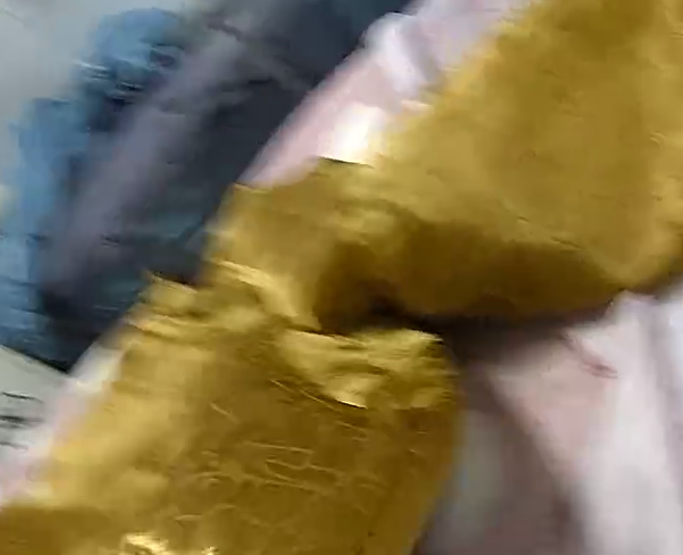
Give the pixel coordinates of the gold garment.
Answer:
[565, 186]

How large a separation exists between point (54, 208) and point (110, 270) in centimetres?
43.5

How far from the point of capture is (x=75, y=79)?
1.803 meters

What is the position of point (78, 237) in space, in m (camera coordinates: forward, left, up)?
(1.471, 0.631, 0.117)

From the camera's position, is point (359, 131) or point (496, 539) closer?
point (496, 539)

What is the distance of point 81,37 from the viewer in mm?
1815

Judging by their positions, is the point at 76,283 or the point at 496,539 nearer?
the point at 496,539

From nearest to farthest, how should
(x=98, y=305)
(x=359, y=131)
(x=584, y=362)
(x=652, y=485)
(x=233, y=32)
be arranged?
(x=652, y=485), (x=584, y=362), (x=359, y=131), (x=233, y=32), (x=98, y=305)

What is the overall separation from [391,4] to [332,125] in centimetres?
46.0

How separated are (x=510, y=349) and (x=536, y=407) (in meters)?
0.033

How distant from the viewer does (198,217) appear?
1.222 metres

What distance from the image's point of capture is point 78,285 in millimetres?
1588

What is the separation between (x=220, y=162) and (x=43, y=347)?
0.940m

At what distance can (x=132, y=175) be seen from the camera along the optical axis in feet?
4.014

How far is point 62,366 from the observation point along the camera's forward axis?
1684mm

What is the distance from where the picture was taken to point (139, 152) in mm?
1187

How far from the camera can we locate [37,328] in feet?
5.403

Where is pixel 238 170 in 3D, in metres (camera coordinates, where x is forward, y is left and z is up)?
(1.072, 0.169, 0.184)
